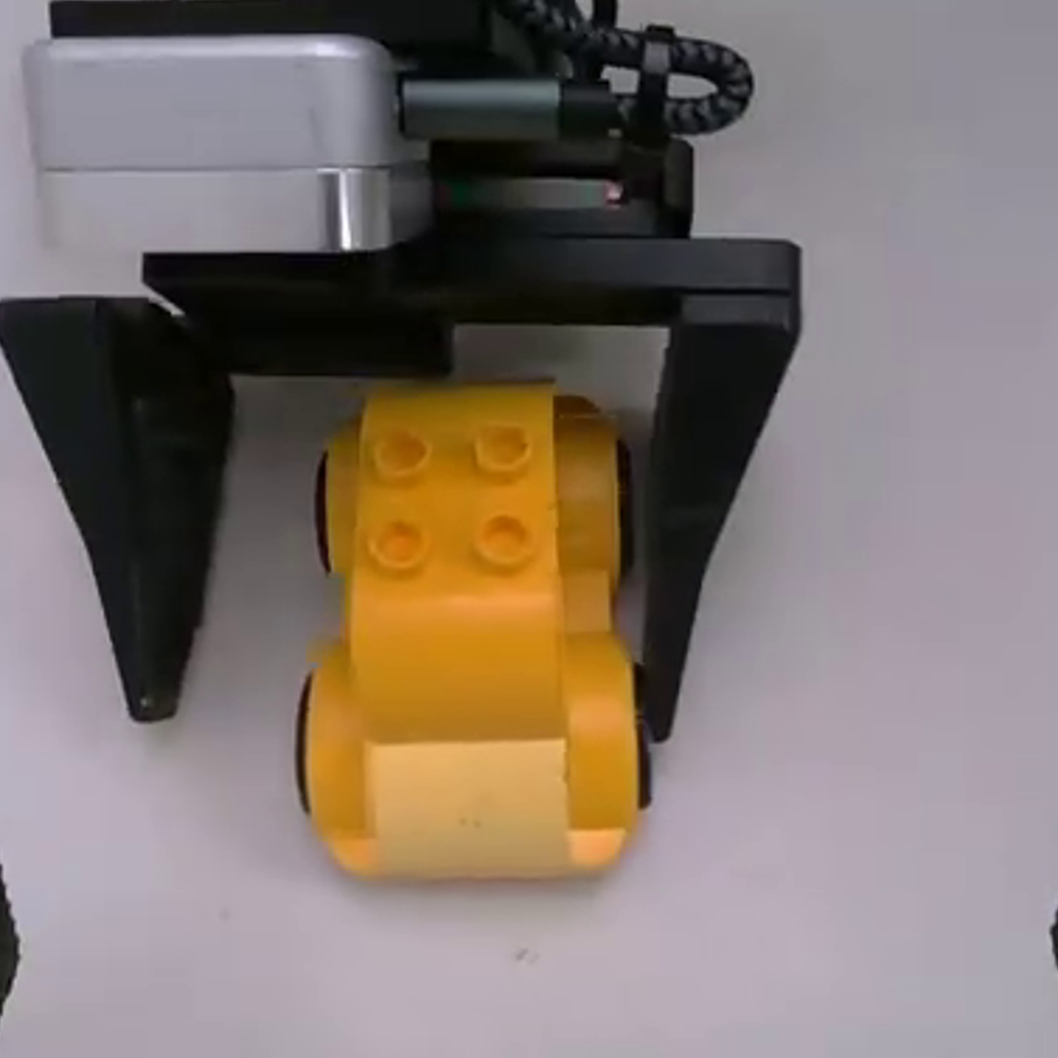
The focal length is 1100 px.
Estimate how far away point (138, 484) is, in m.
0.192
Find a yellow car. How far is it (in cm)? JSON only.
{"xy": [461, 652], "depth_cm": 17.1}
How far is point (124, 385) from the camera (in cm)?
18.9
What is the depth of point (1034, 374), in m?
0.254
